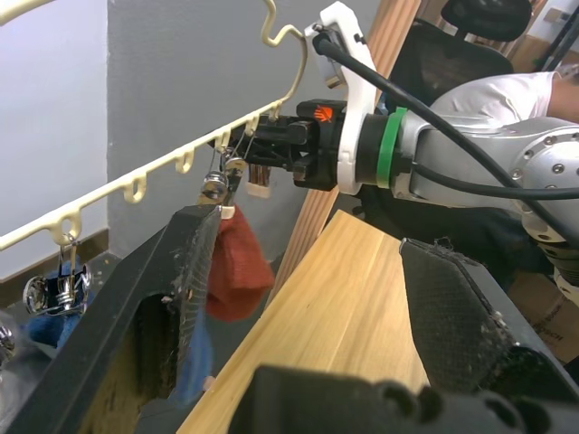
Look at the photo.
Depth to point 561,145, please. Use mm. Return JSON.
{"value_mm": 184}
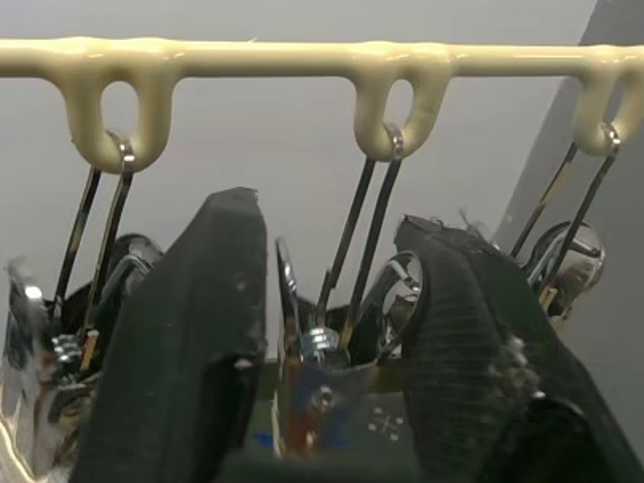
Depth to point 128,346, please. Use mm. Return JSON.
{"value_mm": 71}
